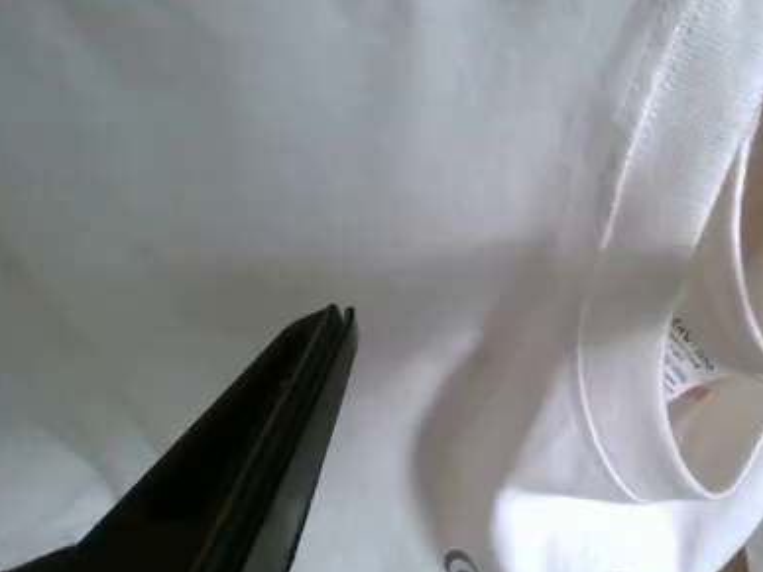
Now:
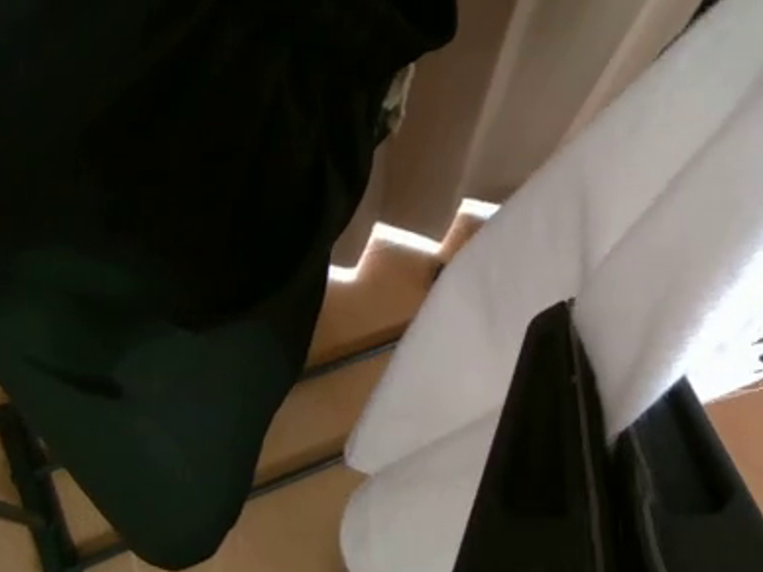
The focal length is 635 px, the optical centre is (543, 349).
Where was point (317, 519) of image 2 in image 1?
out of view
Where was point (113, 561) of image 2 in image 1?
out of view
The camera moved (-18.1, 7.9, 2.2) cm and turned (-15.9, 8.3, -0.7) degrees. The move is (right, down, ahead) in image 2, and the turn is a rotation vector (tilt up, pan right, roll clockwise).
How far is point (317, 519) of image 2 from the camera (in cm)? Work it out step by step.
Match in image 1: out of view, so can't triangulate
Estimated depth ≈ 111.5 cm
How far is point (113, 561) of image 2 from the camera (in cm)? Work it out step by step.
Match in image 1: out of view, so can't triangulate
Estimated depth ≈ 101.2 cm
